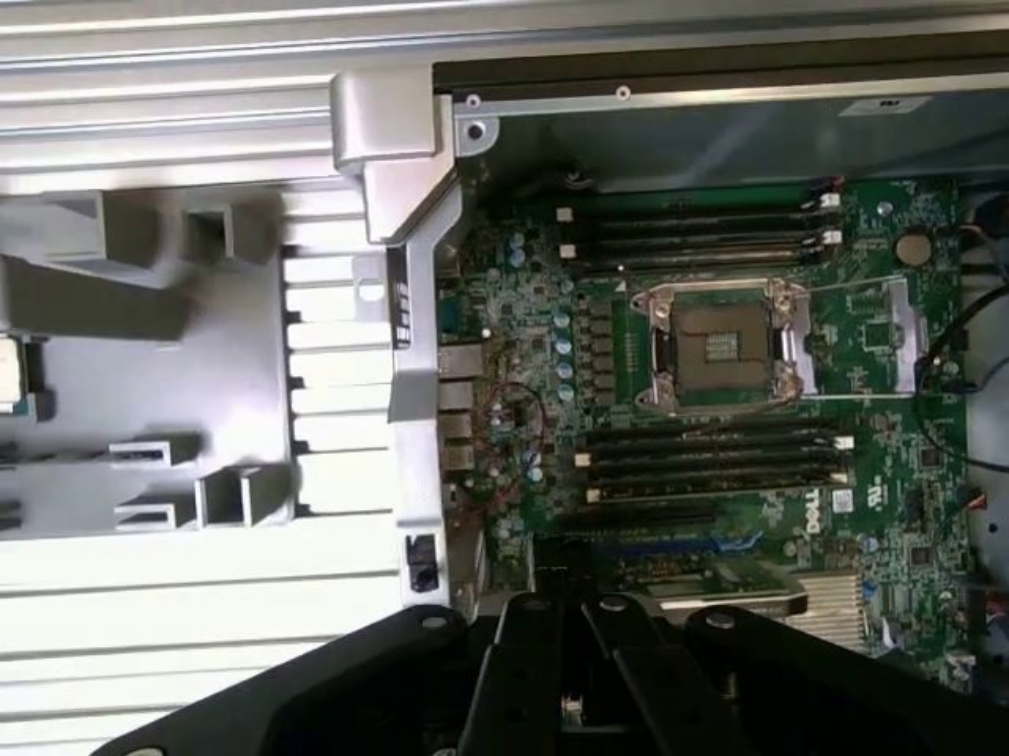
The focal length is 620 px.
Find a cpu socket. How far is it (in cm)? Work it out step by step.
Pixel: (727, 339)
Endpoints: (652, 350), (803, 343)
Apparent size = √((803 − 652)² + (350 − 343)²) = 151 px
Actual size ≈ 8.4 cm
Distance from the camera = focal length × actual size / apparent size = 620 × 8.4 / 151 = 34.5 cm
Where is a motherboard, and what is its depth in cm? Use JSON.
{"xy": [681, 385], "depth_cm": 35.5}
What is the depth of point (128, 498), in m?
0.367
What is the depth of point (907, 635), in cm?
36.5
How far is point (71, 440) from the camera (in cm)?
36.6
